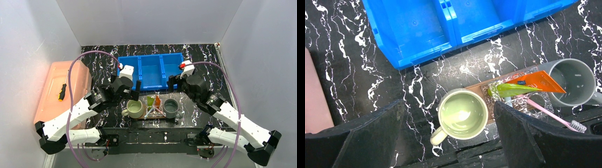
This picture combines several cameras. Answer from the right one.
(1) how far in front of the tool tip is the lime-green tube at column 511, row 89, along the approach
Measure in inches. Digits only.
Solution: 2.5
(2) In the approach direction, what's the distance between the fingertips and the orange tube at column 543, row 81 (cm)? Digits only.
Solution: 6.9
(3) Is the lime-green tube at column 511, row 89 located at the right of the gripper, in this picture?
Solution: yep
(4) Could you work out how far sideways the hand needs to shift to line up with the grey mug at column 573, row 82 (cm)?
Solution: 26.9 right
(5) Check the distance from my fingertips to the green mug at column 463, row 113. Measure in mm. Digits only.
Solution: 214
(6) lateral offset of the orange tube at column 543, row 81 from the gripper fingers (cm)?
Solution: 14.3 right
